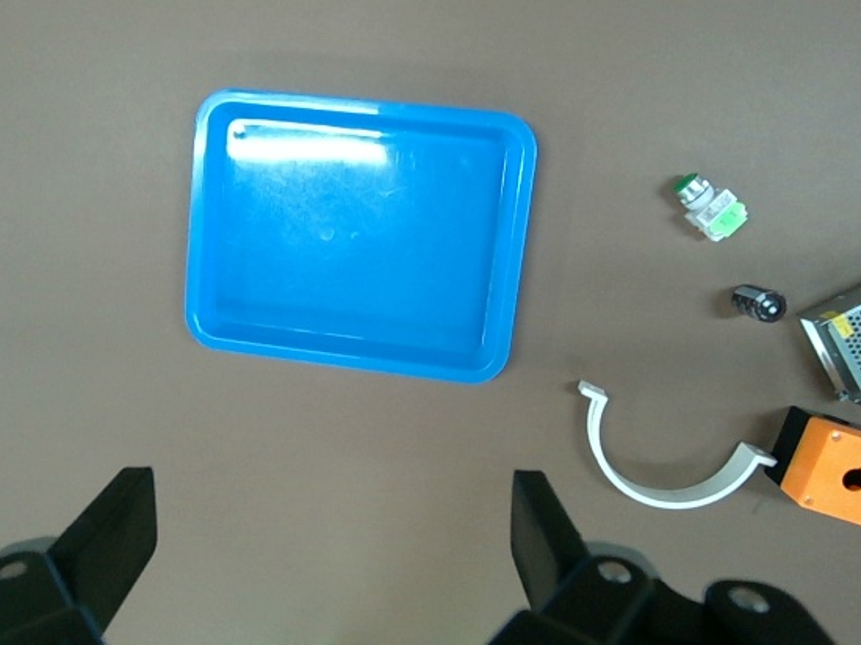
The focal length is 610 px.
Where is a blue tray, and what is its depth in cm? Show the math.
Location: (359, 254)
Endpoints: (190, 211), (523, 253)
Span in pixels = √((523 - 190)² + (253 - 211)²) = 336 px
Real span ≈ 33.4 cm
Depth = focal length · real span / span in pixels = 610 · 33.4 / 336 = 60.6 cm
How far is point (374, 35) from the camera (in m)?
0.594
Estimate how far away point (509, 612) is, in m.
0.663
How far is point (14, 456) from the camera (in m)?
0.708
